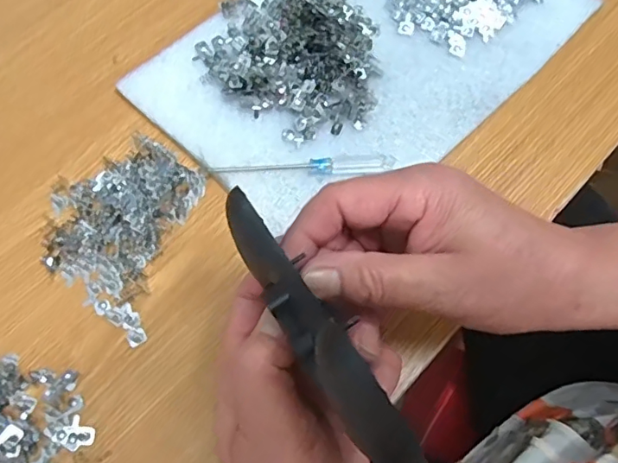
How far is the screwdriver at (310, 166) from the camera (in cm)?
32.7
